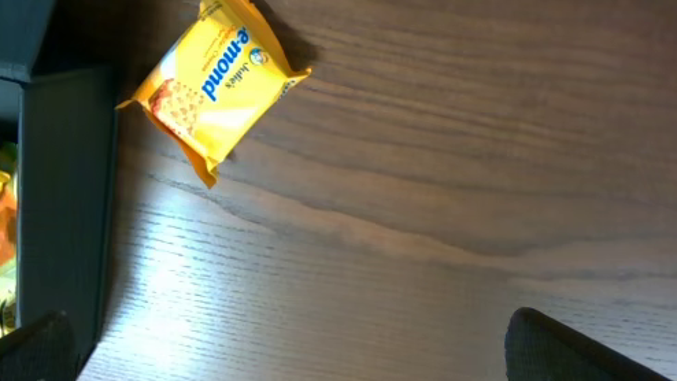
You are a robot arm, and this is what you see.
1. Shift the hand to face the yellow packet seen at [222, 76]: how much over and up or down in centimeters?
left by 2.8, up by 3.2
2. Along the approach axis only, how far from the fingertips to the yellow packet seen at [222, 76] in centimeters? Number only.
12.8
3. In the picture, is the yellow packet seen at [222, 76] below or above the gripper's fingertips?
above
